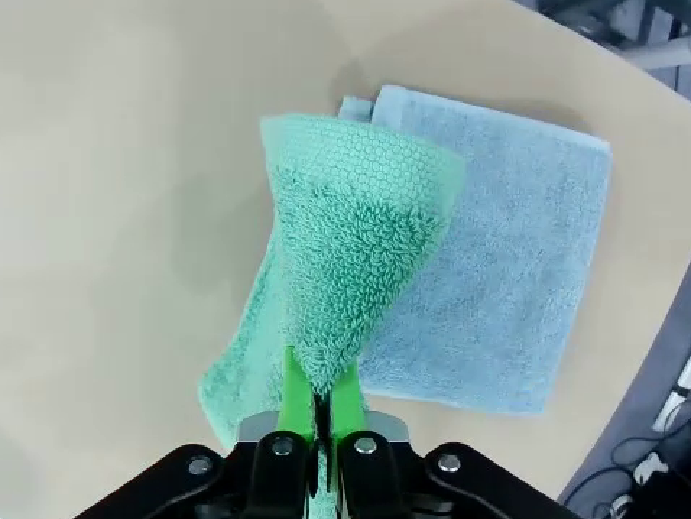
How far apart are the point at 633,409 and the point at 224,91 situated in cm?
150.8

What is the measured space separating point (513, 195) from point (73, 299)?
1.051 ft

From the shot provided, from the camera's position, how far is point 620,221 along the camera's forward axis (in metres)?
0.34

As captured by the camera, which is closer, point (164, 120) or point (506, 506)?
point (506, 506)

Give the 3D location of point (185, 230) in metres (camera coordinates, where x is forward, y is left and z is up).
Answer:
(0.342, 0.107, 0.019)

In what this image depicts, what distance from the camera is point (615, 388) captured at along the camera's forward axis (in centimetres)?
36.6

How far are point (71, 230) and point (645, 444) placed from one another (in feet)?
5.44

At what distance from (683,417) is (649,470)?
0.635ft

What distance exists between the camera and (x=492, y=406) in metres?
0.34

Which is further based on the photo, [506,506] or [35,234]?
[35,234]

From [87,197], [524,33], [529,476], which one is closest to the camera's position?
[524,33]

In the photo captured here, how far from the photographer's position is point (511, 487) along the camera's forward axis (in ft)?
0.31

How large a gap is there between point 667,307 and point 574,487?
53.21 inches

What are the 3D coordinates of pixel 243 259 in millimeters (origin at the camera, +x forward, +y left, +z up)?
(346, 68, 0)

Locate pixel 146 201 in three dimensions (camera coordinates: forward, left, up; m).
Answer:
(0.338, 0.135, 0.039)

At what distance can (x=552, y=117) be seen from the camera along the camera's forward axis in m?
0.32

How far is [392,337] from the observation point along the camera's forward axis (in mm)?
321

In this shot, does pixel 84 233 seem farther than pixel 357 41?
Yes

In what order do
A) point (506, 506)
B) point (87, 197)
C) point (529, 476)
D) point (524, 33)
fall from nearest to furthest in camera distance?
point (506, 506)
point (524, 33)
point (87, 197)
point (529, 476)

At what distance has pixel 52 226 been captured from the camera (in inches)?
13.51

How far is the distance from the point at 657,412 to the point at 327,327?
162.1 cm

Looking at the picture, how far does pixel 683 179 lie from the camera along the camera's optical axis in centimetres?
32.8

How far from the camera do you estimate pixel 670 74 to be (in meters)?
1.13
